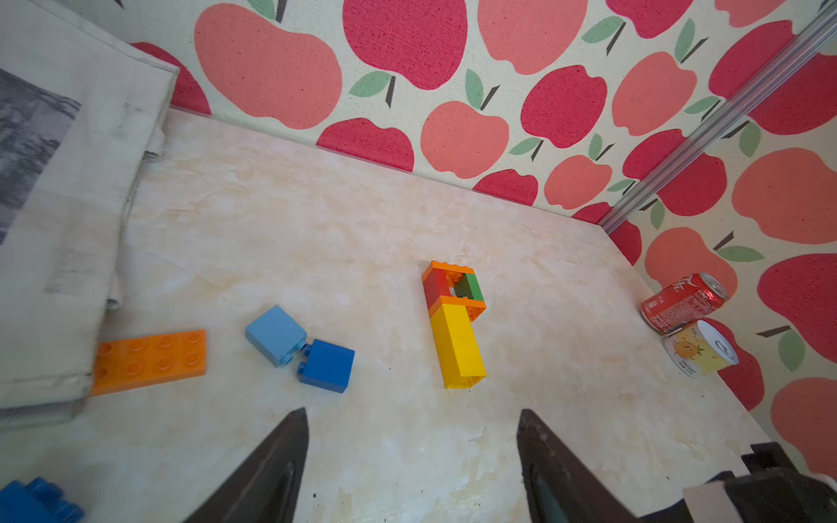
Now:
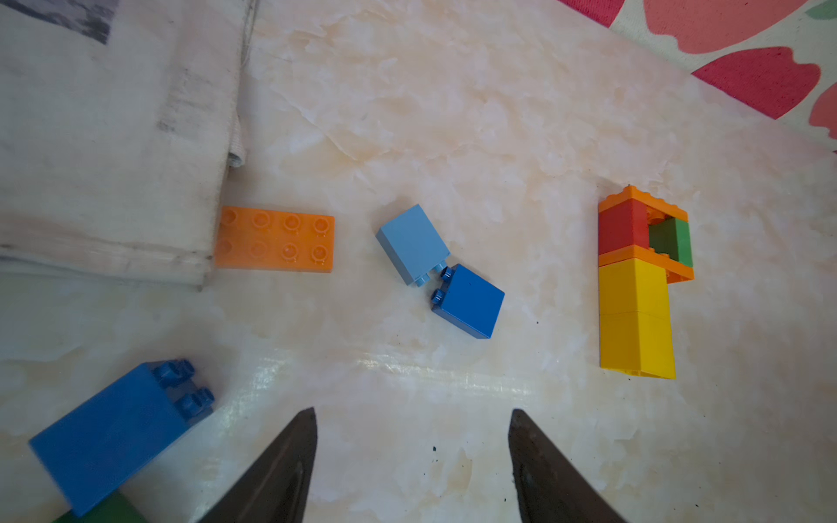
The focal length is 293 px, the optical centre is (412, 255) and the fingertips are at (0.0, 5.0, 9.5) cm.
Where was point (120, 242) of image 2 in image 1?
[2, 381]
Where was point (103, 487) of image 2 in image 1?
out of view
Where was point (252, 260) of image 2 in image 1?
[128, 378]
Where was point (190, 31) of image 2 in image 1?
[75, 224]
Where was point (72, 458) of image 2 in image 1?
out of view
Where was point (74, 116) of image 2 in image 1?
out of view
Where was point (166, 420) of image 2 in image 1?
out of view
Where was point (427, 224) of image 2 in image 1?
[286, 317]
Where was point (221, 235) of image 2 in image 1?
[98, 363]
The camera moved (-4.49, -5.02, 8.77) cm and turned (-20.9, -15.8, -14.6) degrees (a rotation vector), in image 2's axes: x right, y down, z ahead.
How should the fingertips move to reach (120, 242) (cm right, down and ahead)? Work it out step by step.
In image 1: (2, 381)
Lens distortion: small
Without the rotation = (2, 381) rotated by (20.9, 15.8, 14.6) degrees = (181, 183)
Shift in x = 181 - 120 = 61 px
Pixels from centre = 181 - 412 = -231 px
Depth = (focal length × move right - pixels from centre × move ahead) / shift = (293 × (-4.49) - (-231) × 8.77) / 61 = (-1315.57 - (-2025.87)) / 61 = 710.3 / 61 = 11.6 cm
Right of the camera = (x - centre x) × depth / focal length = (120 - 412) × 11.6 / 293 = -11.6 cm
Down from the camera = (y - centre y) × depth / focal length = (242 - 255) × 11.6 / 293 = -0.5 cm
Offset = (right, down, depth) - fingertips = (-11.6, -0.5, 11.6) - (0.0, 5.0, 9.5) = (-11.6, -5.5, 2.1) cm
Between the fingers? no
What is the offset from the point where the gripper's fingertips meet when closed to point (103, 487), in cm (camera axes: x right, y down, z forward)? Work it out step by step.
In image 1: out of view, so can't triangulate
Depth ≈ 11.0 cm
Right of the camera ≈ -11.6 cm
Down from the camera ≈ 8.2 cm
Offset = (right, down, depth) - fingertips = (-11.6, 8.2, 11.0) - (0.0, 5.0, 9.5) = (-11.6, 3.2, 1.5) cm
Between the fingers? no
